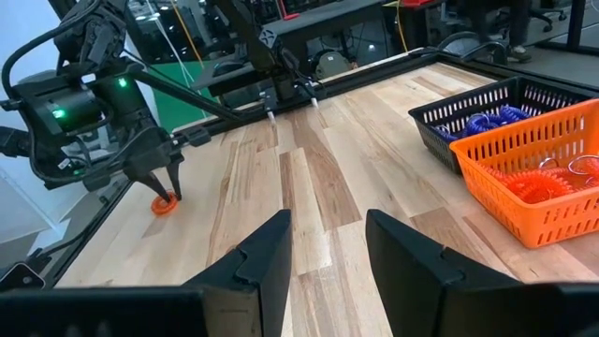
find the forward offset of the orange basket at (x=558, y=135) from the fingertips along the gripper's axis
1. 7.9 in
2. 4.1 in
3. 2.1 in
1.
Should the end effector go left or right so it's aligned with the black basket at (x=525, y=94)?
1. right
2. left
1.
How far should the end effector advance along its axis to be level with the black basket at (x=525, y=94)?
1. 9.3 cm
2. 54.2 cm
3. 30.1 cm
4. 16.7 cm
3.
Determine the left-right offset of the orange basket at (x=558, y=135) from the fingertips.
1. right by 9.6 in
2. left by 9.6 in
1.
